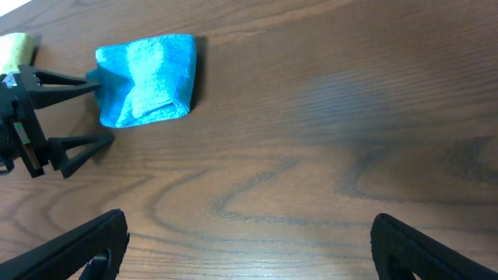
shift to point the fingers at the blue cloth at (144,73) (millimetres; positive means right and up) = -138, 11
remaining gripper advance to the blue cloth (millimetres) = 268
